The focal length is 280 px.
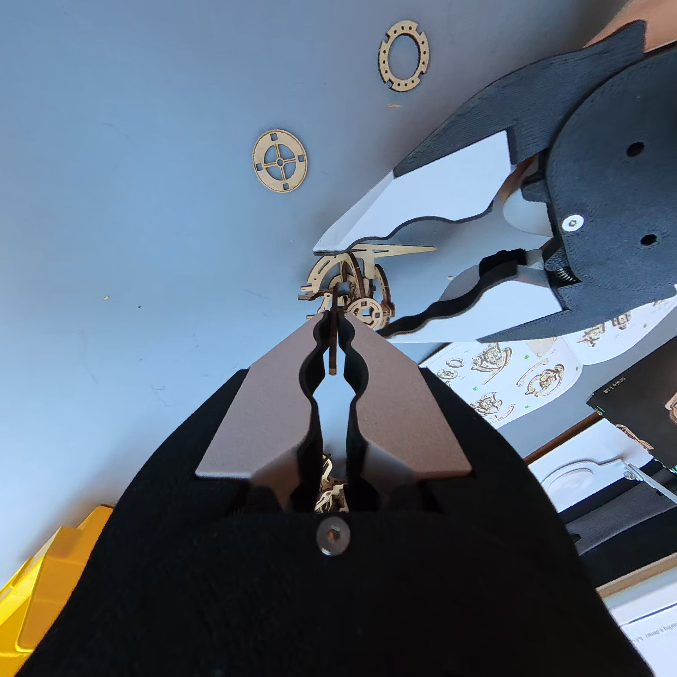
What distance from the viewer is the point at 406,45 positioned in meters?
0.143

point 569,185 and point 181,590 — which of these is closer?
point 181,590

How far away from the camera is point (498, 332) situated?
144mm

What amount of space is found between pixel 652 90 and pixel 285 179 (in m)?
0.145

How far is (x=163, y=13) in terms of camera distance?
125 millimetres

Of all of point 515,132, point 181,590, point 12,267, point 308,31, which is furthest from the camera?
point 12,267

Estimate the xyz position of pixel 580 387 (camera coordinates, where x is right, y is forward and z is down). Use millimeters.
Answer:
(256, 300, 52)

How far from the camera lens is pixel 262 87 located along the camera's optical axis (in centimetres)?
14.2

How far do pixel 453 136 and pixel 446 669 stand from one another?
134 mm

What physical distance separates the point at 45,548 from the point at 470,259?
1.370 feet

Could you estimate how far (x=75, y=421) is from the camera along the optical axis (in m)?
0.224

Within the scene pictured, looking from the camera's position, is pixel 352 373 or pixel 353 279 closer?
pixel 352 373

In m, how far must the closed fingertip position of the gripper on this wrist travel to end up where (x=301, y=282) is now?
0.056

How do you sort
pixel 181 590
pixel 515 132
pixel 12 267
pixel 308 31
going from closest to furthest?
pixel 181 590 < pixel 515 132 < pixel 308 31 < pixel 12 267

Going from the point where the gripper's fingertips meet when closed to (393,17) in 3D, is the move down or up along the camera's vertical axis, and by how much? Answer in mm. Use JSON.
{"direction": "up", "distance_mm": 142}

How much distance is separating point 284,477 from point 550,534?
0.181 feet

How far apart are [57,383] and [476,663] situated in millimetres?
278

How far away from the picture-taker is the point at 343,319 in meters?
0.126

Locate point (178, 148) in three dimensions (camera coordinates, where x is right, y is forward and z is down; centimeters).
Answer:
(-8.4, 14.9, -10.0)

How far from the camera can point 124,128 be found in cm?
14.2

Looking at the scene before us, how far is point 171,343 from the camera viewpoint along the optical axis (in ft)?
0.670

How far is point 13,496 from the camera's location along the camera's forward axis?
25.4cm

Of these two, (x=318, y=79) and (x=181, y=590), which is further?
(x=318, y=79)

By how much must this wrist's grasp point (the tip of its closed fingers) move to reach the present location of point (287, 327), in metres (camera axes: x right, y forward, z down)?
(-0.037, 0.059, 0.005)

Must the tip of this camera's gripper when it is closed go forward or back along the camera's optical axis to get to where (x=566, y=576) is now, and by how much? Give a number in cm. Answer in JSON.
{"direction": "back", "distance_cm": 10.5}

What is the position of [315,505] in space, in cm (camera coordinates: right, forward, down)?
(-2.2, 27.4, 16.2)

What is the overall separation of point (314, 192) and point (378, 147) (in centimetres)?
4.4
